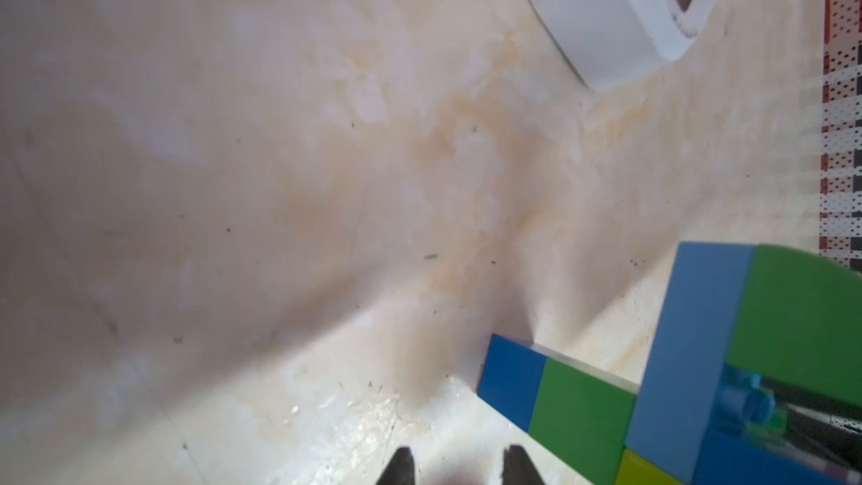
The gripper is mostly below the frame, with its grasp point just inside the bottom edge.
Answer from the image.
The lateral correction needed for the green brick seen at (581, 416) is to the right.
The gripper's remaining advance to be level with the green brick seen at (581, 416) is 0.019 meters.
